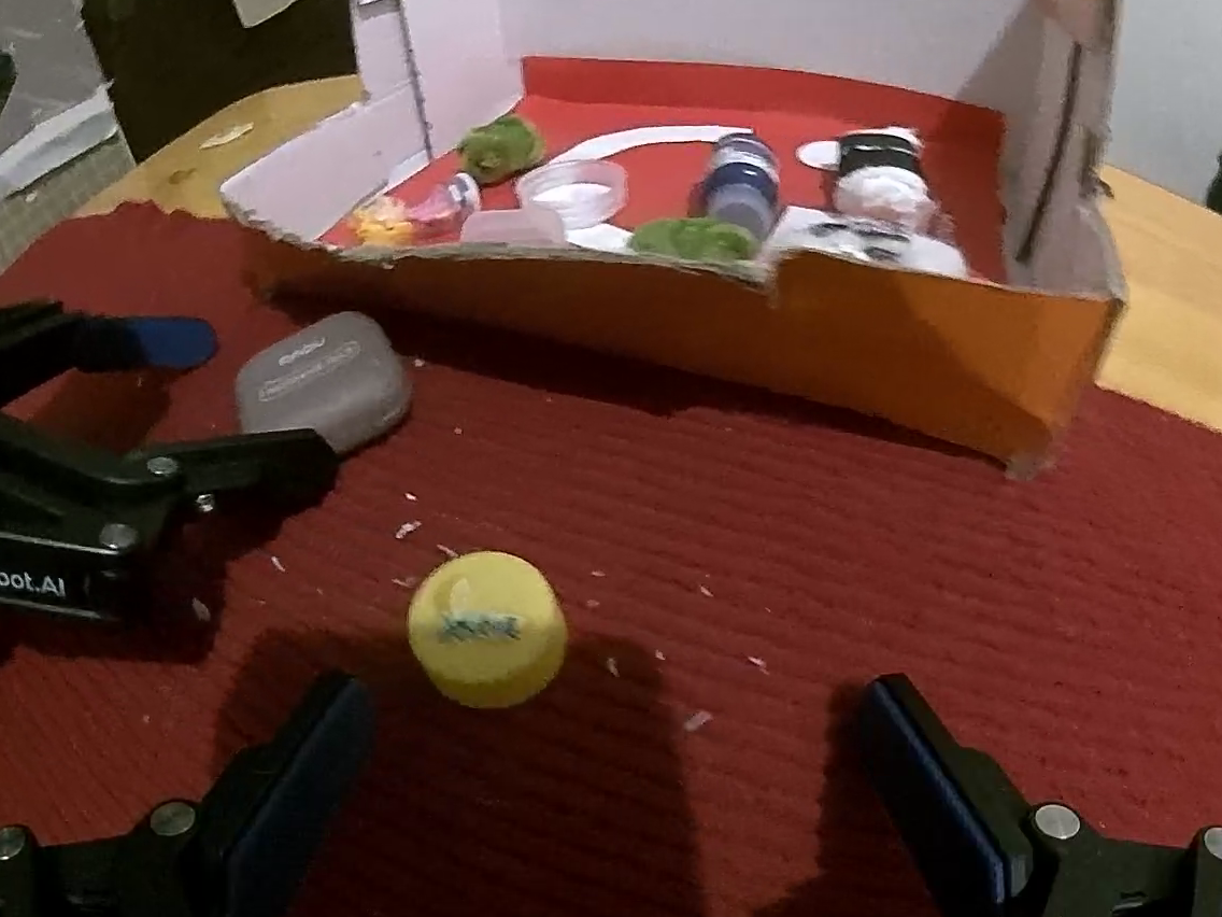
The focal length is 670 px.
What would you say the width of the yellow cap at [486, 625] is?
=> 28 mm
depth from camera for the yellow cap at [486, 625]
=> 120 mm
